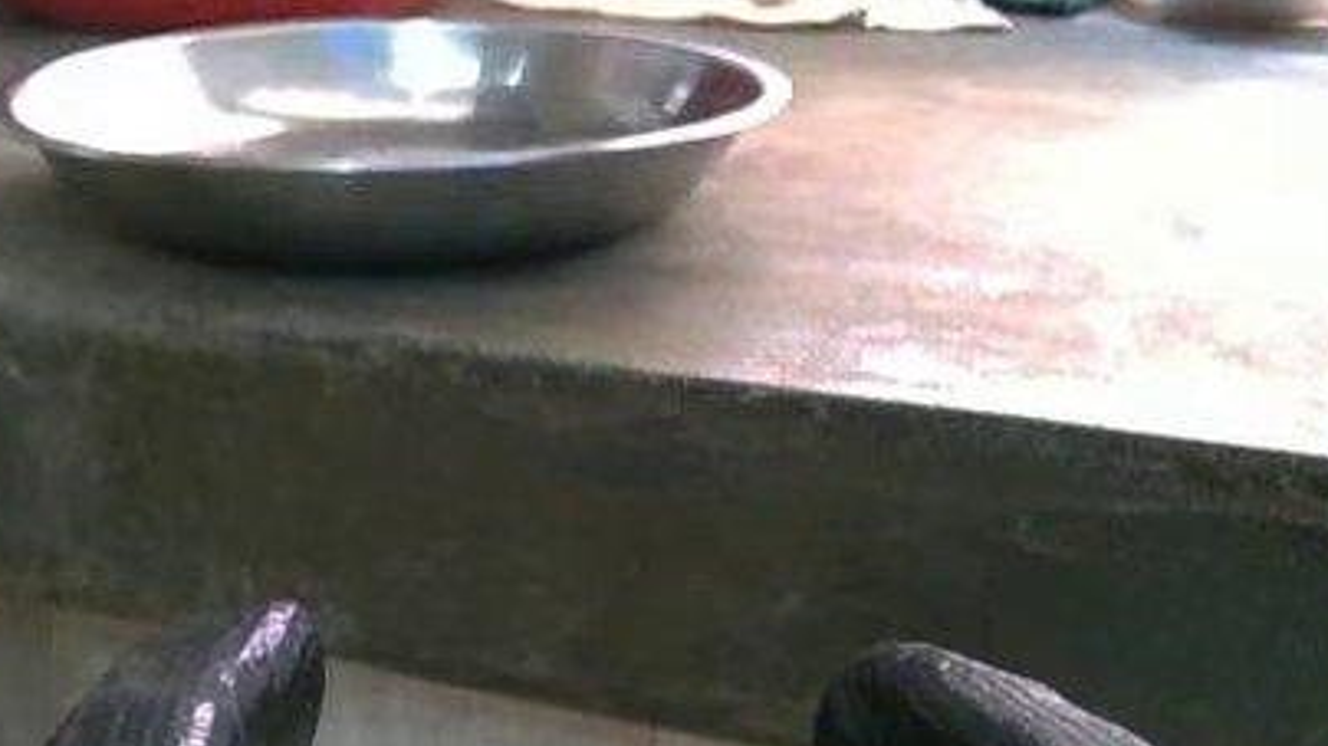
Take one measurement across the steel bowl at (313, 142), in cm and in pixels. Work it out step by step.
True size ≈ 14.5 cm
Edges: (31, 142), (731, 142)
Apparent size = 731 - 31 = 700 px
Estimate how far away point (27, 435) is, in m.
0.284
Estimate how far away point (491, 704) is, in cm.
30.0
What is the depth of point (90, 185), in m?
0.276
